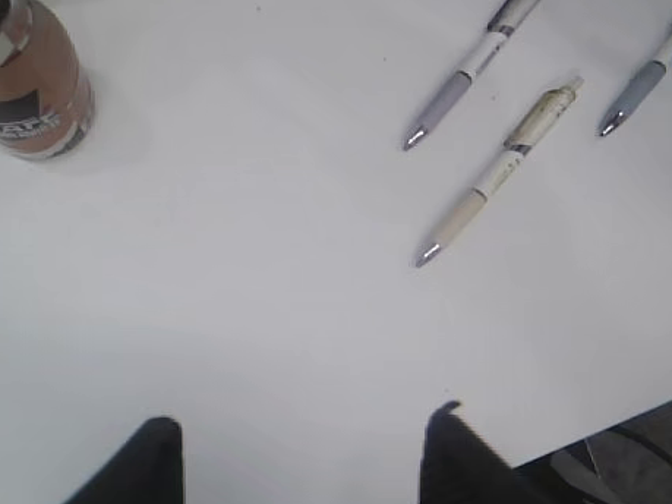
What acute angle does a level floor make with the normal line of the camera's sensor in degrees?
78 deg
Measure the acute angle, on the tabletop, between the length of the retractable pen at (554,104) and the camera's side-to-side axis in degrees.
49 deg
